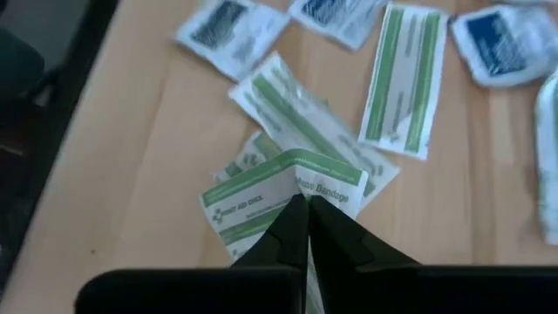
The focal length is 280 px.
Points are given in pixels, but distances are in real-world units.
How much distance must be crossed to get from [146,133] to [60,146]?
5.1cm

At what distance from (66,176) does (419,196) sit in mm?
183

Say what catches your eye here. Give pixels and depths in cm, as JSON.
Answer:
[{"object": "green-and-white packet", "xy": [288, 187], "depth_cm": 13.0}]

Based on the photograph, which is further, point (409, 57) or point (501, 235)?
point (409, 57)

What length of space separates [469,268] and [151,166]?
147 mm

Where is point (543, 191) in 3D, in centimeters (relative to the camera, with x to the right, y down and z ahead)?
(11.6, 1.6, 12.5)

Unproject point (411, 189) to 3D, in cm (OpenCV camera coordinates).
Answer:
(6.0, 1.6, 13.2)

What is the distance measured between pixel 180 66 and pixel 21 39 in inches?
4.57

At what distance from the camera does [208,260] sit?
0.132 m

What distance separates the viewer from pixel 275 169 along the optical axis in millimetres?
134

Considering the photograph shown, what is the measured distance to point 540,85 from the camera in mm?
140

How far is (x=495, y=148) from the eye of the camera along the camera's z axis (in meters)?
0.134

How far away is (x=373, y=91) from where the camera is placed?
0.149 metres

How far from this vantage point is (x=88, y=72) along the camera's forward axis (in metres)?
0.171

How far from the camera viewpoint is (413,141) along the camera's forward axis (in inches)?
5.47

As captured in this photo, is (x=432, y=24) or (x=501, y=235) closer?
(x=501, y=235)

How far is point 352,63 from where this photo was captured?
155mm
